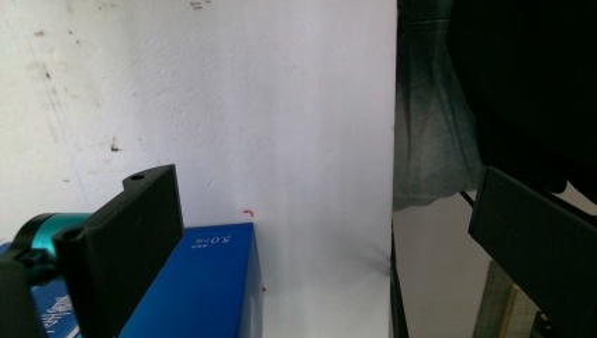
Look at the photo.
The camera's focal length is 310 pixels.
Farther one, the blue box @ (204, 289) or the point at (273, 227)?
point at (273, 227)
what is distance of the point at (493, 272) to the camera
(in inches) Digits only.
46
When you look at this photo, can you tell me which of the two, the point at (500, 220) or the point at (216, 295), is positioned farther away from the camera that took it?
point at (216, 295)
